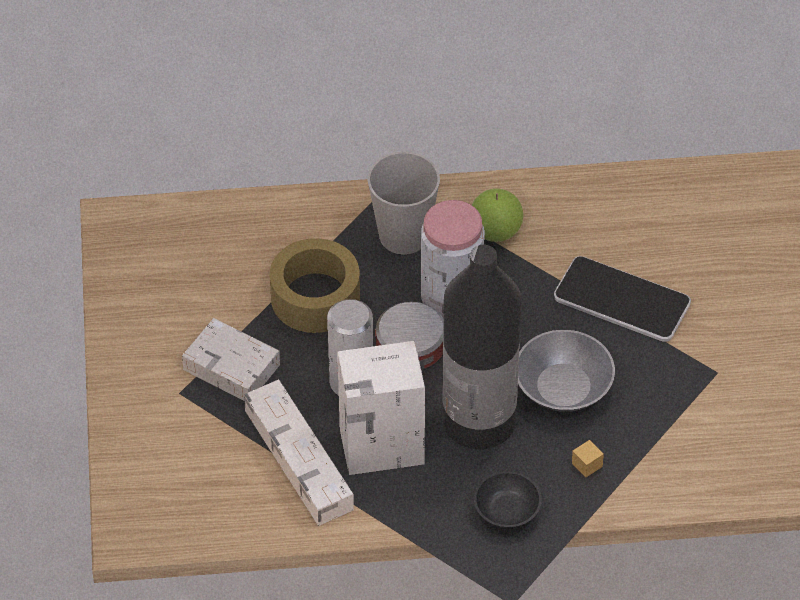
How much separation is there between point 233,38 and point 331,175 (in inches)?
12.82

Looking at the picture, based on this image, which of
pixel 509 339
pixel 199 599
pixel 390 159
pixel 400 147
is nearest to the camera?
pixel 509 339

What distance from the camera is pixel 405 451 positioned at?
3.76 meters

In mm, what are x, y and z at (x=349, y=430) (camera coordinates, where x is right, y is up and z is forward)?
(-58, -151, 3710)

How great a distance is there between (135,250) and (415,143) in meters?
1.02

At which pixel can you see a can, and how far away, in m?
(413, 328), 3.870 m

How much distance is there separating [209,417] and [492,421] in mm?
343

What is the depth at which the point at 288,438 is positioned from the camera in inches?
148.45

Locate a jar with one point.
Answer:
(447, 247)

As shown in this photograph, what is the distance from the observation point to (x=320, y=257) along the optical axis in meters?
3.94

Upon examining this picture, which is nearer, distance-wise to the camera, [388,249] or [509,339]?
[509,339]

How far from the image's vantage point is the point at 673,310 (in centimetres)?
392.0

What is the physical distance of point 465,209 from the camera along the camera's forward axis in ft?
12.60

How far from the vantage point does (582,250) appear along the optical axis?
399.0cm

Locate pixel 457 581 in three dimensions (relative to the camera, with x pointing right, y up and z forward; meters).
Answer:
(0.079, -0.389, 4.438)

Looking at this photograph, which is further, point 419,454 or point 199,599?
point 199,599

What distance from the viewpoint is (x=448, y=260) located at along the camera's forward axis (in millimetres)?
3827

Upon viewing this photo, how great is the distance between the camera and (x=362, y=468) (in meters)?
3.77

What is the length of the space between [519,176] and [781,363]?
429 mm
